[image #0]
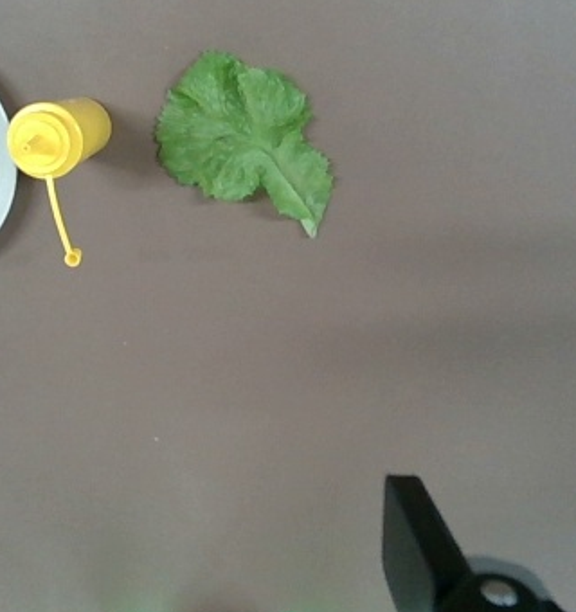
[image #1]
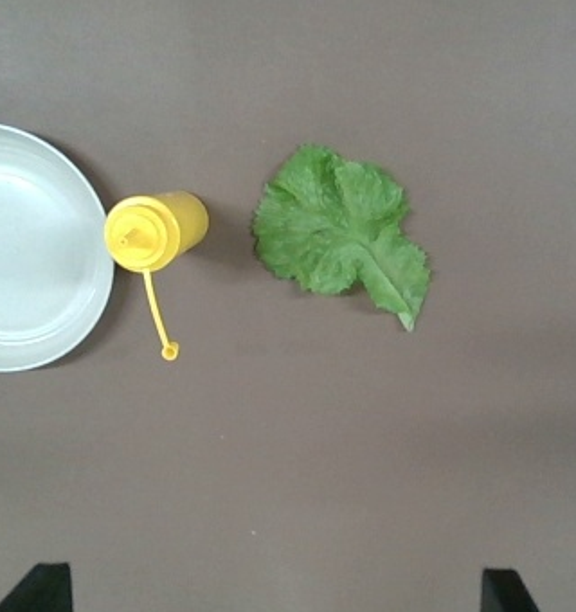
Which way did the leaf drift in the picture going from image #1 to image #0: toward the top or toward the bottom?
Toward the top.
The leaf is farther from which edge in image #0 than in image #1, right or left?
Right.
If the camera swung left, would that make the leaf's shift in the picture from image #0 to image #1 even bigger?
Yes.
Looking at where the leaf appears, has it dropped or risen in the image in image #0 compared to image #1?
Risen.
